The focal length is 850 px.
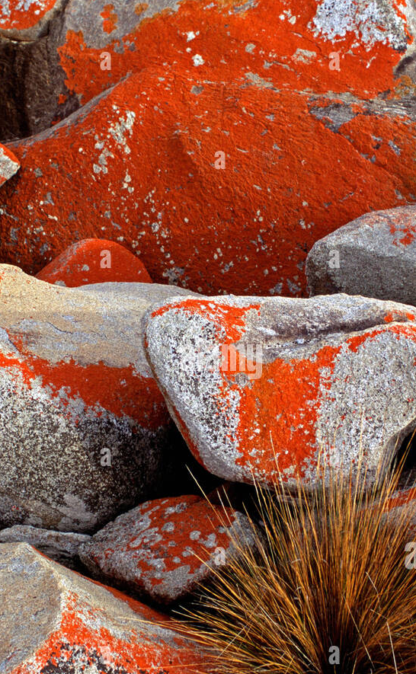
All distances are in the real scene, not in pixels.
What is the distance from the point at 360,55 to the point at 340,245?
4.83ft

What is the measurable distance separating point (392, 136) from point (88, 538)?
268 centimetres

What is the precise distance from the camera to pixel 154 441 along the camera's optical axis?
3.39 metres

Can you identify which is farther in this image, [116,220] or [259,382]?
[116,220]

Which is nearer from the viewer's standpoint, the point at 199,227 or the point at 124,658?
the point at 124,658

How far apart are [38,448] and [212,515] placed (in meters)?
0.73

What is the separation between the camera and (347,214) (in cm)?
453

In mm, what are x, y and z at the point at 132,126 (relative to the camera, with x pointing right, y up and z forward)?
(-416, 1165, 4851)

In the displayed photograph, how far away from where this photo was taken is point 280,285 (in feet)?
15.1

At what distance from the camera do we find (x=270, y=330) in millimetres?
2978

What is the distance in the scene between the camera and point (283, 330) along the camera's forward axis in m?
3.00

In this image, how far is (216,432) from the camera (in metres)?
2.78

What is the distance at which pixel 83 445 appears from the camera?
3.25 m

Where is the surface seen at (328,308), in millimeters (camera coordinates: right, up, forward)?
(434, 101, 3099)

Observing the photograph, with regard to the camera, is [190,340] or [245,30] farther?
[245,30]

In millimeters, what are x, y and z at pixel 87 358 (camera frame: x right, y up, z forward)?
(-485, -87, 3442)

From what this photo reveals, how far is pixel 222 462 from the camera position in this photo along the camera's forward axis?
9.21ft

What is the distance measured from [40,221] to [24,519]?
7.24ft

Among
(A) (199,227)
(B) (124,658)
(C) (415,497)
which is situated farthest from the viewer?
(A) (199,227)

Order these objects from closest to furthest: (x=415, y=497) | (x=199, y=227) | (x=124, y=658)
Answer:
(x=124, y=658) → (x=415, y=497) → (x=199, y=227)

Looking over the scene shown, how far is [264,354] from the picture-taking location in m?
2.87

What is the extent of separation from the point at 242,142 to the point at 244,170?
16 cm

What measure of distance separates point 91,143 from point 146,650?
327cm
